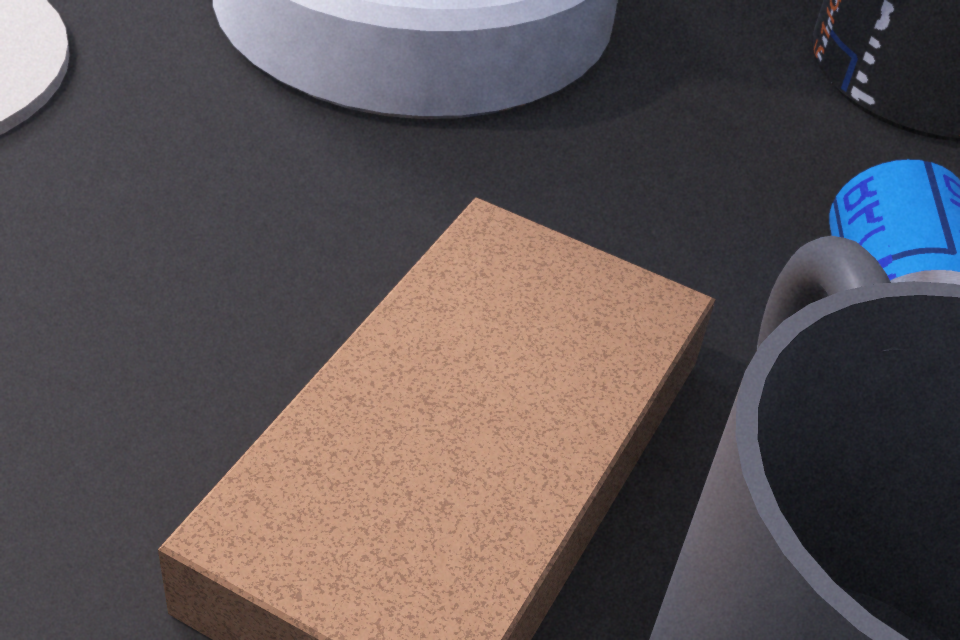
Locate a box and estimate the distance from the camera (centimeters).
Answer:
[445, 449], 24.0 centimeters

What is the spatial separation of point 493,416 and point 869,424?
0.071 metres

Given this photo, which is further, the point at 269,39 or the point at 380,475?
the point at 269,39

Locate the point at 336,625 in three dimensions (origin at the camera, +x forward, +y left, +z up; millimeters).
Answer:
(212, 24, -51)

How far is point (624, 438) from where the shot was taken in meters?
0.246

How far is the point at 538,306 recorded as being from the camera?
270 mm

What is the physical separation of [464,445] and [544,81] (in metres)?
0.144

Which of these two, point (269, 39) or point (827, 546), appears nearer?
point (827, 546)

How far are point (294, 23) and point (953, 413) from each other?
0.660 feet

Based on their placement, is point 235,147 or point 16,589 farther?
point 235,147

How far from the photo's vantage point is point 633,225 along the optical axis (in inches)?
12.85

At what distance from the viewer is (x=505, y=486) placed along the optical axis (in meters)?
0.235

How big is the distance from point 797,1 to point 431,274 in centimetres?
20.3

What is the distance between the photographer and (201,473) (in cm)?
25.9

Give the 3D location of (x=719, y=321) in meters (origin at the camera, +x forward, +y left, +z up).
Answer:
(0.304, -0.058, 0.000)

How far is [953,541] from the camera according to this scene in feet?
0.748

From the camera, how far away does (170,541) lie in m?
0.221

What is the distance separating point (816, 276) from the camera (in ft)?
0.725
